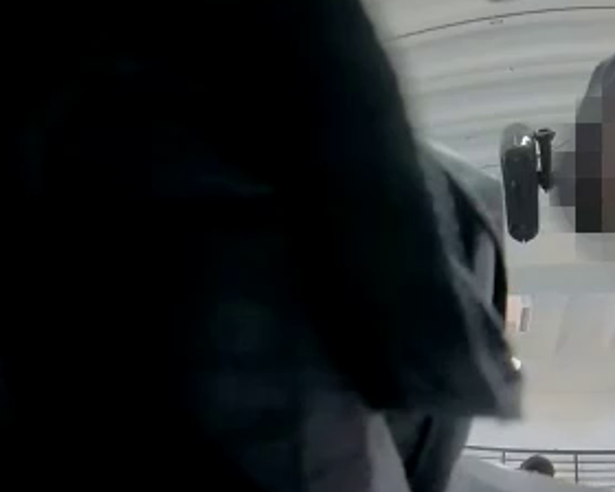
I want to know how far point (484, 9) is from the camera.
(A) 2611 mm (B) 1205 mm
B
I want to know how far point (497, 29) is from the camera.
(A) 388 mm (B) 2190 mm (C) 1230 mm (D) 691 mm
C
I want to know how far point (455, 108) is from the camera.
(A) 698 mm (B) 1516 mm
B
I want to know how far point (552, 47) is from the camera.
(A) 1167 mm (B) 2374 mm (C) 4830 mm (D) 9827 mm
A
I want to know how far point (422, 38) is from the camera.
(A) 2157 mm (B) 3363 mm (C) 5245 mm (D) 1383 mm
D
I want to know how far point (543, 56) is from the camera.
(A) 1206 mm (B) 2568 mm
A
